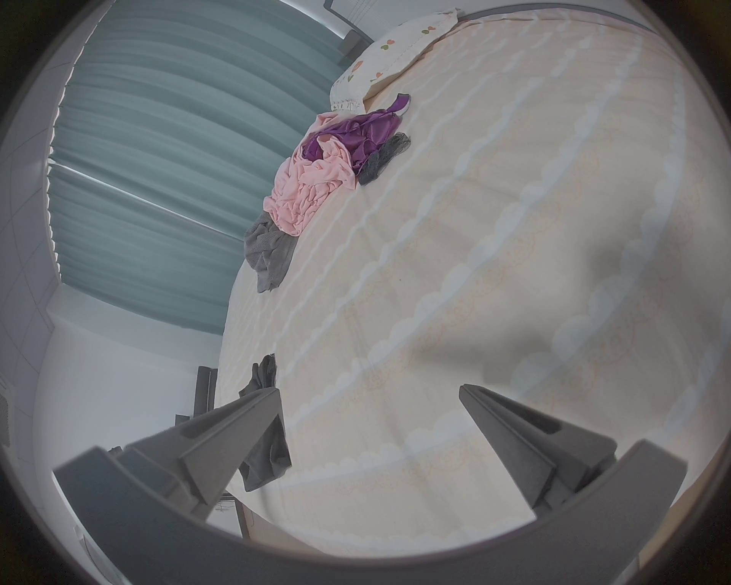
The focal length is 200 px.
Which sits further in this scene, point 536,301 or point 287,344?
point 287,344

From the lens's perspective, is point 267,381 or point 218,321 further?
point 218,321

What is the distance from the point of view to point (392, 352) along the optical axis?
154 millimetres

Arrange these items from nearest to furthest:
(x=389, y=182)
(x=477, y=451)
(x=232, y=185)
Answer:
(x=477, y=451) → (x=389, y=182) → (x=232, y=185)

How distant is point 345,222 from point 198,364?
2806mm

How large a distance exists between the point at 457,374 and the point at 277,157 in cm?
163.2

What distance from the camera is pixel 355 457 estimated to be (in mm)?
144

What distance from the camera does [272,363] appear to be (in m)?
0.329

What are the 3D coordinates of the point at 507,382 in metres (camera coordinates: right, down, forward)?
(0.079, 0.049, 0.089)

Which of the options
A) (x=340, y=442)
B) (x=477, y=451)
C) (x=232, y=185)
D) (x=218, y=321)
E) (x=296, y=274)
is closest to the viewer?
(x=477, y=451)

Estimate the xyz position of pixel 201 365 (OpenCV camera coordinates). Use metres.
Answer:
(-2.043, 0.906, 1.946)

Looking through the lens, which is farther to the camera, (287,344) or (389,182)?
(287,344)

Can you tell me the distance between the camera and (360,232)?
24.0 cm

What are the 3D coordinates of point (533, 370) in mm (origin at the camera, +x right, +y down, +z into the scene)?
(89, 40, 81)

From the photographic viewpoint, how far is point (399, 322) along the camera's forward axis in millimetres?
158

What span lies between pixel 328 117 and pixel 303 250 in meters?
0.325

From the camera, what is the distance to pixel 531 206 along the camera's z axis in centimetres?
10.0

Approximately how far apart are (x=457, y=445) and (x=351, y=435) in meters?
0.100

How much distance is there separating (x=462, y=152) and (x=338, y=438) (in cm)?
30.1

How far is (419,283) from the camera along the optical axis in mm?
155

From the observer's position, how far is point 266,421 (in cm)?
7.5

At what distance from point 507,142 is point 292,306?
359 mm

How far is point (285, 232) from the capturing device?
428mm
